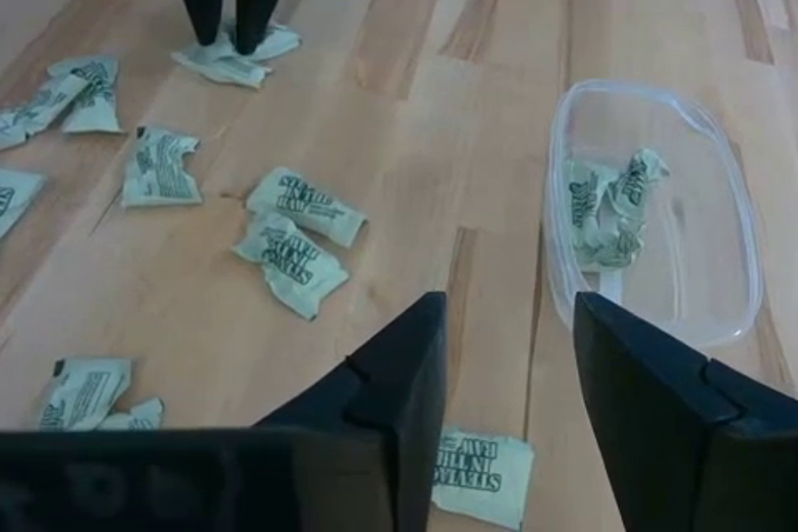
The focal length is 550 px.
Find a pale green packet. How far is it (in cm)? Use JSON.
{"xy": [302, 267], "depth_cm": 24.6}
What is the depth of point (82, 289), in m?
0.231
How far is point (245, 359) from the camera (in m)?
0.228
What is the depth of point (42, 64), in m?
0.290
